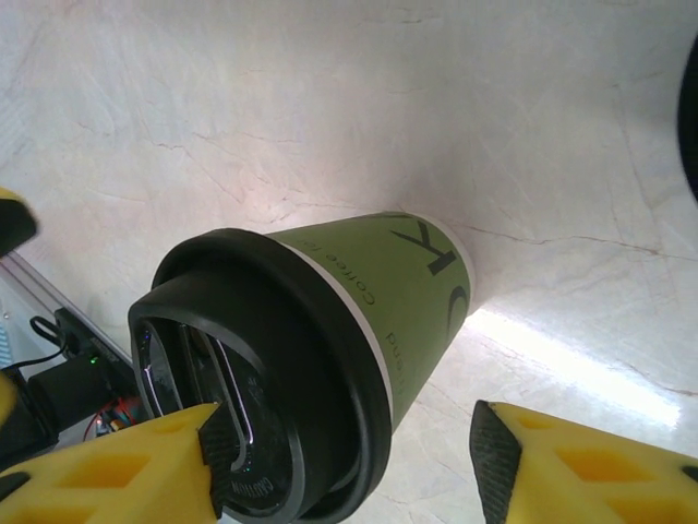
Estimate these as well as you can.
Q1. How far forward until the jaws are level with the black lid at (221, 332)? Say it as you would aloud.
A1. one centimetre

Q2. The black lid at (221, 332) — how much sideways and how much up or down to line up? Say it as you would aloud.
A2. left: three centimetres; up: two centimetres

